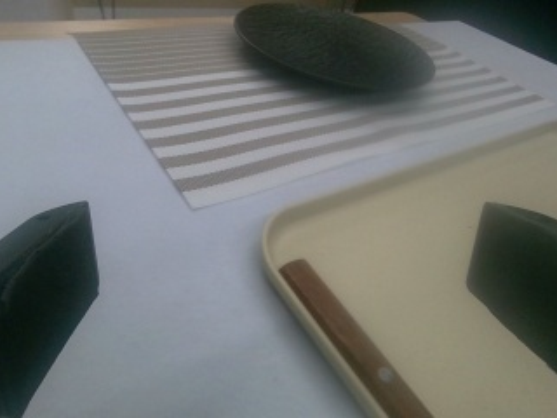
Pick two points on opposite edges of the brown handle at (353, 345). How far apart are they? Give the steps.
Real span ≈ 1.4 cm
Endpoints: (342, 354), (367, 334)
Span in the image = √((367 − 342)² + (354 − 334)²) = 32 px
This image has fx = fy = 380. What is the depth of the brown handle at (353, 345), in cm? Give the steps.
Depth = focal length × real span ÷ span in the image = 380 × 1.4 ÷ 32 = 16.6 cm
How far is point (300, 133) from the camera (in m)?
0.291
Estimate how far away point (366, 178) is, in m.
0.264
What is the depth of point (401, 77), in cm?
36.8
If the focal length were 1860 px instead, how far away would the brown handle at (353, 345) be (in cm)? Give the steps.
Depth = focal length × real span ÷ span in the image = 1860 × 1.4 ÷ 32 = 81.4 cm
